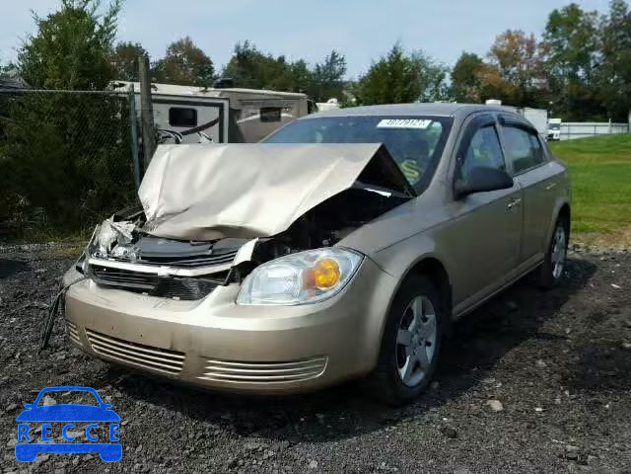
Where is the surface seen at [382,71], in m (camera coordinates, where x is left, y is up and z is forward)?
(-1.26, 3.13, 12.07)

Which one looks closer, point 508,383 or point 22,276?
point 508,383

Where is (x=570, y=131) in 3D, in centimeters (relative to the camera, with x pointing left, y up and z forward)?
(-1999, 824, 4988)

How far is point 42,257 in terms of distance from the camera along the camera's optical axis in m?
6.84

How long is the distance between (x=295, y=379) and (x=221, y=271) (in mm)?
631

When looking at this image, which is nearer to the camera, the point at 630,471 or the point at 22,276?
the point at 630,471

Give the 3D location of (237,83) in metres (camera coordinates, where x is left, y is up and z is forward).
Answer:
(7.68, 15.02, 62.28)

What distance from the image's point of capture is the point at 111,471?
2846 mm

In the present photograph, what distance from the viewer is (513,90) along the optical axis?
70.2 meters

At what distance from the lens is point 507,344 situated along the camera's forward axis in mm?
4512

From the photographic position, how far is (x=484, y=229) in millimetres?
4266

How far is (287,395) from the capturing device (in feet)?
10.00

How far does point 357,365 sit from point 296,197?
3.08ft

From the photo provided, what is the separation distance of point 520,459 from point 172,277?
186cm

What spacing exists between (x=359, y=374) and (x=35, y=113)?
6628 mm

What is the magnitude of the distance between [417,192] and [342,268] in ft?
3.18

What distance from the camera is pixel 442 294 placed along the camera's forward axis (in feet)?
12.5

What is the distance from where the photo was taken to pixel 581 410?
11.4 ft

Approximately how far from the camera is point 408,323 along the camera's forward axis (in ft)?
11.5

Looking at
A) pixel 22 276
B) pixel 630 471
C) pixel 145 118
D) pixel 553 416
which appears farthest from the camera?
pixel 145 118

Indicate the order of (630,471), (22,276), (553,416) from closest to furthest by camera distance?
(630,471) → (553,416) → (22,276)

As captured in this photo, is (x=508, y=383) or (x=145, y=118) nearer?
(x=508, y=383)

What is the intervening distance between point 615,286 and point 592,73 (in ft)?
229
